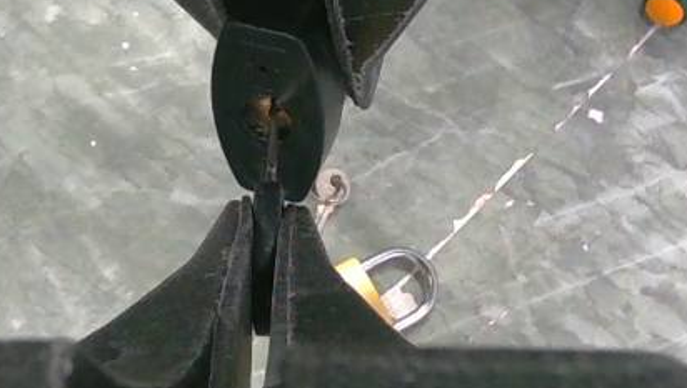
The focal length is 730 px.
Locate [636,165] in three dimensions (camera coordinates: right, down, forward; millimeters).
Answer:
(128, -13, 326)

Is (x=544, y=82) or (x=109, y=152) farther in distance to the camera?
(x=544, y=82)

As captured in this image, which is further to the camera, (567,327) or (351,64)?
(567,327)

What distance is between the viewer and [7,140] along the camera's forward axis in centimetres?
27.8

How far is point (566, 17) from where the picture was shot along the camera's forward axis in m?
0.34

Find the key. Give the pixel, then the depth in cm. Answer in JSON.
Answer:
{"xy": [262, 217], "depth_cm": 13.6}

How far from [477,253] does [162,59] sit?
0.15 metres

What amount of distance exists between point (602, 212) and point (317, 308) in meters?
0.25

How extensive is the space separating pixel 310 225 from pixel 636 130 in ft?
0.80

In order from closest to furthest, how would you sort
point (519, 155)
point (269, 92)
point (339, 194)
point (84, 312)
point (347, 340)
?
point (347, 340) < point (269, 92) < point (84, 312) < point (339, 194) < point (519, 155)

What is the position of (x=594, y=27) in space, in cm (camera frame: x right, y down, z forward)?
(11.7, -7.8, 33.9)

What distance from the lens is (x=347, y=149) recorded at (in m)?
0.30

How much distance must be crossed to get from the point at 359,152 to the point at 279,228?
0.18 m

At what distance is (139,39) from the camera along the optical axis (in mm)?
297

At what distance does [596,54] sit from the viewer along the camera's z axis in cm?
33.6

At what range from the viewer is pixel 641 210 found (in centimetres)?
32.1

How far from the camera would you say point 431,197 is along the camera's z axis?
0.30m

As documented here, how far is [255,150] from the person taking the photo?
0.18 meters
